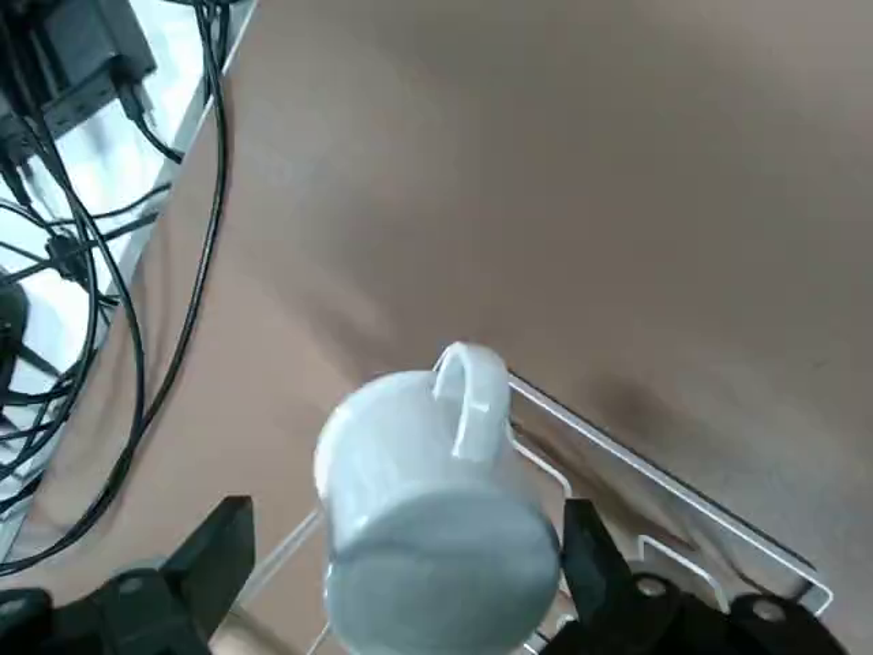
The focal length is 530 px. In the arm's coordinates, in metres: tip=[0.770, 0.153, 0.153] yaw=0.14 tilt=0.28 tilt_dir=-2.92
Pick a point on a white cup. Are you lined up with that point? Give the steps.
White cup: at (444, 566)
Spot straight below the gripper: (410, 506)
Gap right in the picture ≈ 0.017 m
Gap up in the picture ≈ -0.002 m
Picture right, in the arm's axes = (cos(yaw), sin(yaw)) = (cos(0.14), sin(0.14)) = (0.990, 0.140)
Picture up, in the arm's axes = (-sin(yaw), cos(yaw)) = (-0.140, 0.990)
Move = gap right × picture right + gap up × picture up = 0.017 × (0.990, 0.140) + (-0.002) × (-0.140, 0.990) = (0.017, 0.000) m
New position = tip + move = (0.770, 0.153) + (0.017, 0.000) = (0.787, 0.153) m
Length of the move = √(0.017² + 0.000²) = 0.017 m
Lined up (within 0.02 m)? 0.017 < 0.02, so yes
